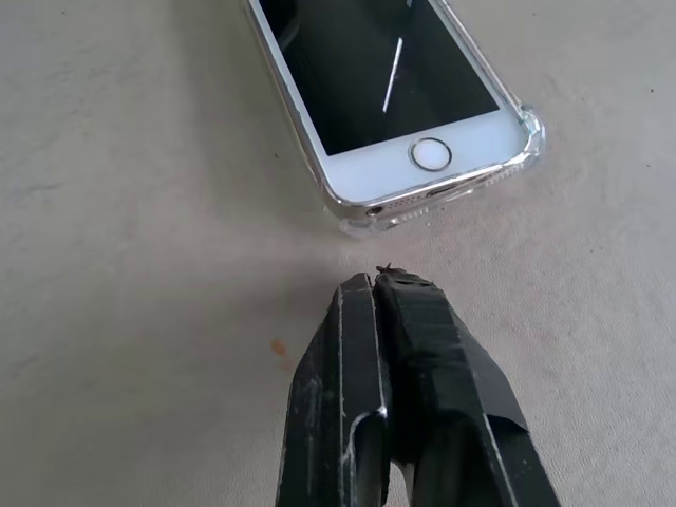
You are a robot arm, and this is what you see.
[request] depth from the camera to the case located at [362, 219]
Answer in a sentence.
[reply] I'd estimate 10.7 cm.
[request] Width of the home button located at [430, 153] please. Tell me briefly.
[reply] Somewhere near 1.1 cm.
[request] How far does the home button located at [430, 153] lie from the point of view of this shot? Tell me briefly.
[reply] Estimated at 10.8 cm.
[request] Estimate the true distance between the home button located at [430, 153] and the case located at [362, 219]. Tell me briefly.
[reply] 2.5 cm
